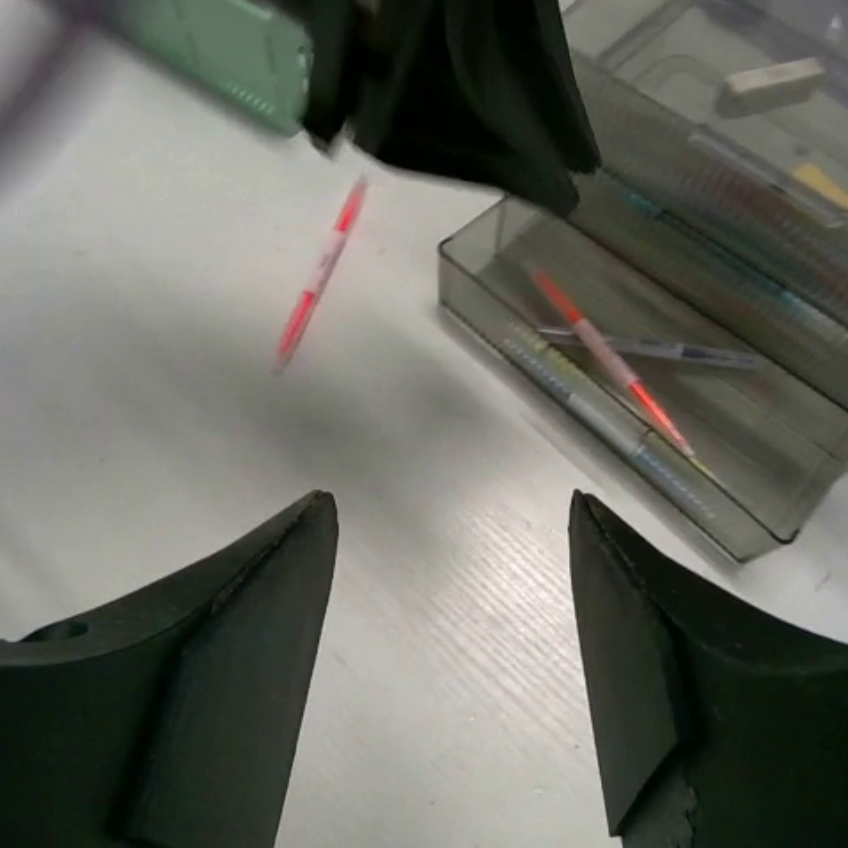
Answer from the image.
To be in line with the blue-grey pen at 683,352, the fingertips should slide 12.8 centimeters to the right.
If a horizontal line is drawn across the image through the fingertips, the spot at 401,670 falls below it.
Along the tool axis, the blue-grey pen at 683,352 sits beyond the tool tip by 22.5 centimeters.
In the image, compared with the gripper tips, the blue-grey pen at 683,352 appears higher.
